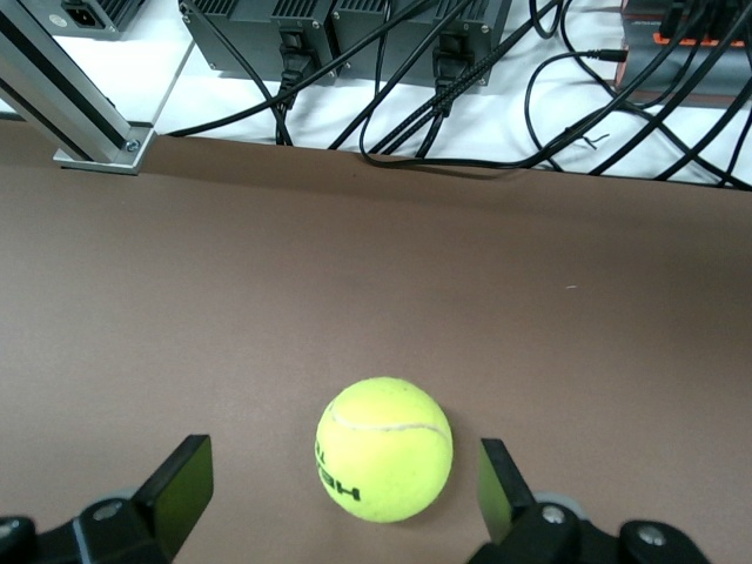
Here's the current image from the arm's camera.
Operator: To grasp the yellow-green tennis ball, what opening width is needed?
Robot: 6 cm
Operator: From where this photo was taken, how far away is the yellow-green tennis ball?
Robot: 20 cm
